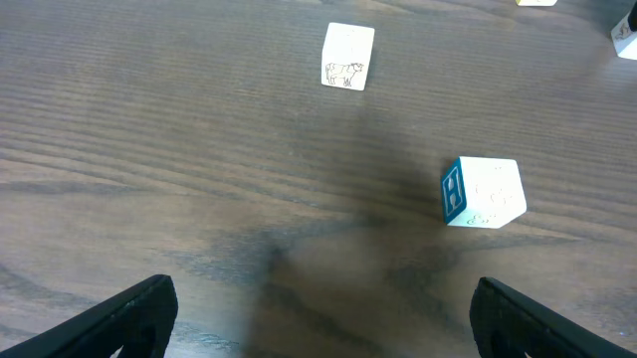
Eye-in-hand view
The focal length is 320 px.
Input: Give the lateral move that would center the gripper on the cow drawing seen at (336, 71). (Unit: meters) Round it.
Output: right by 0.01 m
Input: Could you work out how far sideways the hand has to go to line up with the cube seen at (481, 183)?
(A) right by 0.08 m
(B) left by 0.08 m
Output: A
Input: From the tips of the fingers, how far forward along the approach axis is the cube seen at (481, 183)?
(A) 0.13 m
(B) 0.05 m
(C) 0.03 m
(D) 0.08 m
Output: D
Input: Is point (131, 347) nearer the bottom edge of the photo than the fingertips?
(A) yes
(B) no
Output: A
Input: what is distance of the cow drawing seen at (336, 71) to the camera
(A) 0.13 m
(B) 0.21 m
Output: B
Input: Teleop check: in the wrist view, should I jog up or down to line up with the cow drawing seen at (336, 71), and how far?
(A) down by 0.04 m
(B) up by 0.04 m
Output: B
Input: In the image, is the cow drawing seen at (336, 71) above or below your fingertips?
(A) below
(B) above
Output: B
